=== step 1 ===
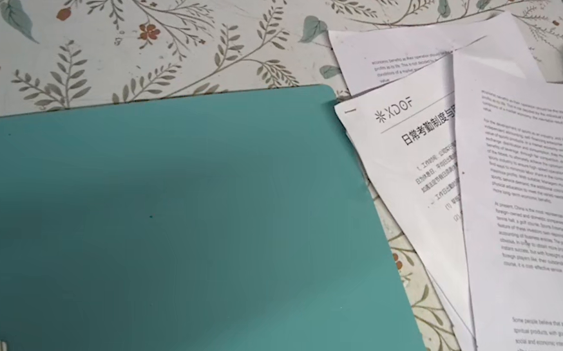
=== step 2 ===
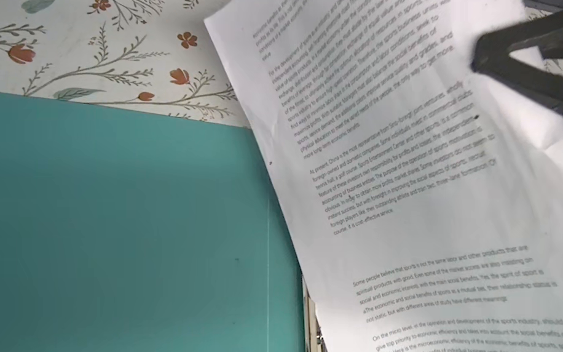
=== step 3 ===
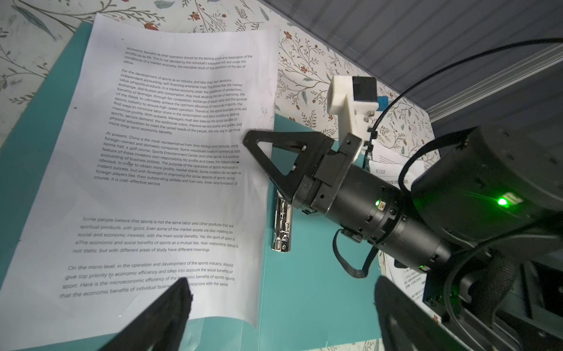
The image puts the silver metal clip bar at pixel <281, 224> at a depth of 27.6 centimeters.
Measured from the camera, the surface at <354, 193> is 16.7 centimeters away.
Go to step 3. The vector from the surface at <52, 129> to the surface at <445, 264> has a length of 36.4 centimeters.
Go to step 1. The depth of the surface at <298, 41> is 33.5 centimeters.
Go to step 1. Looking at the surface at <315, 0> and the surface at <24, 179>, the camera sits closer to the surface at <24, 179>.
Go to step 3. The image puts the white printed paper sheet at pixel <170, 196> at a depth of 21.7 centimeters.
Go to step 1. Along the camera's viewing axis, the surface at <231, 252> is 26.0 centimeters out.
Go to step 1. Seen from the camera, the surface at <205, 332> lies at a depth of 24.1 centimeters.
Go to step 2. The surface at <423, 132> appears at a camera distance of 19.7 centimeters.
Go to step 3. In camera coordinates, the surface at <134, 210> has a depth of 19.9 centimeters.
